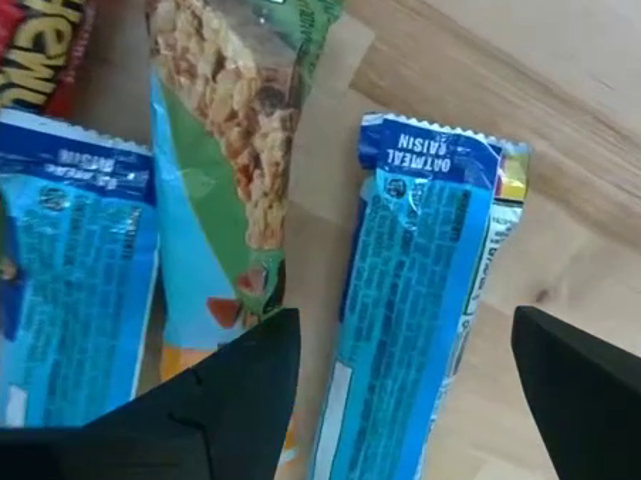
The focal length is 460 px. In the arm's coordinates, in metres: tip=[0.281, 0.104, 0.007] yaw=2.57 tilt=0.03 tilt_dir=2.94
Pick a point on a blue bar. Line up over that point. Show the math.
Blue bar: pixel (411, 270)
Going straight down, the gripper lands at: (418, 330)
Offset right in the picture: about -0.002 m
Offset up in the picture: about 0.016 m
Picture right, in the arm's axes = (cos(yaw), sin(yaw)) = (cos(2.57), sin(2.57)) = (-0.841, 0.541)
Picture up, in the arm's axes = (-sin(yaw), cos(yaw)) = (-0.541, -0.841)
Move = offset right * picture right + offset up * picture up = -0.002 * (-0.841, 0.541) + 0.016 * (-0.541, -0.841) = (-0.007, -0.015) m
Target = tip + move = (0.281, 0.104) + (-0.007, -0.015) = (0.274, 0.089) m
Distance to move = sqrt((-0.007)^2 + (-0.015)^2) = 0.017 m
Lined up before moving (within 0.02 m)? 0.017 < 0.02, so yes
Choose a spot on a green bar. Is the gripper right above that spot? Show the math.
Green bar: pixel (212, 156)
Going straight down, the gripper lands at: (418, 330)
Offset right in the picture: about -0.041 m
Offset up in the picture: about 0.041 m
Picture right, in the arm's axes = (cos(yaw), sin(yaw)) = (cos(2.57), sin(2.57)) = (-0.841, 0.541)
Picture up, in the arm's axes = (-sin(yaw), cos(yaw)) = (-0.541, -0.841)
Move = offset right * picture right + offset up * picture up = -0.041 * (-0.841, 0.541) + 0.041 * (-0.541, -0.841) = (0.012, -0.057) m
Target = tip + move = (0.281, 0.104) + (0.012, -0.057) = (0.293, 0.047) m
Distance to move = sqrt(0.012^2 + (-0.057)^2) = 0.058 m
Lined up (within 0.02 m)? 0.058 >= 0.02, so no
